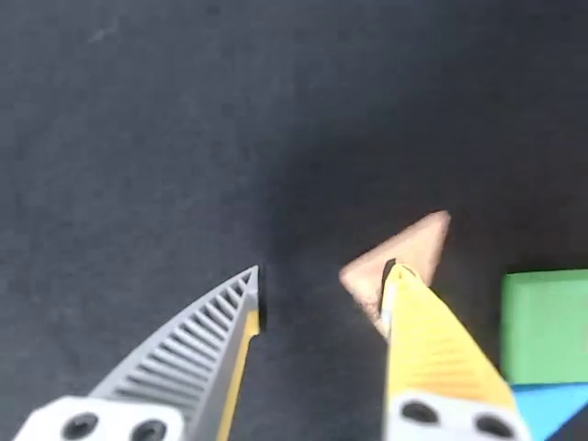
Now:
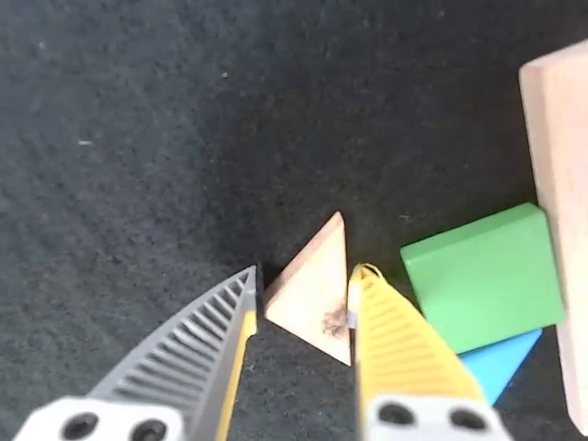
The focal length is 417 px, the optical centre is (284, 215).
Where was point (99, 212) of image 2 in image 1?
[276, 146]
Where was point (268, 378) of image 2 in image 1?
[348, 351]
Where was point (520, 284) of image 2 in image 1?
out of view
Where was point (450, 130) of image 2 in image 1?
out of view
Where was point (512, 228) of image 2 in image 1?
out of view
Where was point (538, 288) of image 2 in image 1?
out of view
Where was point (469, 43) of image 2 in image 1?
out of view
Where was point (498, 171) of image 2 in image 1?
out of view
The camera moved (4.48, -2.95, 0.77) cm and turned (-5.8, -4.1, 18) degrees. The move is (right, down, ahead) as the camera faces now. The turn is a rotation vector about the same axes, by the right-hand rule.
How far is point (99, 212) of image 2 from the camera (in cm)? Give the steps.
Match in image 1: (276, 146)
Lens distortion: small
Corrected for the turn = (276, 146) rotated by (5.8, 4.1, -18) degrees = (277, 104)
Parallax in x = 277 - 99 = 178 px
Pixels from centre = 277 - 284 = -7 px
Depth = (focal length * move right - pixels from centre * move ahead) / parallax = (417 * 4.48 - (-7) * 0.77) / 178 = (1868.16 - (-5.39)) / 178 = 1873.55 / 178 = 10.5 cm
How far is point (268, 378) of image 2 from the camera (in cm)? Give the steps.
Match in image 1: (348, 351)
Lens distortion: small
Corrected for the turn = (348, 351) rotated by (5.8, 4.1, -18) degrees = (409, 278)
Parallax in x = 409 - 268 = 141 px
Pixels from centre = 409 - 284 = 125 px
Depth = (focal length * move right - pixels from centre * move ahead) / parallax = (417 * 4.48 - 125 * 0.77) / 141 = (1868.16 - 96.25) / 141 = 1771.91 / 141 = 12.6 cm
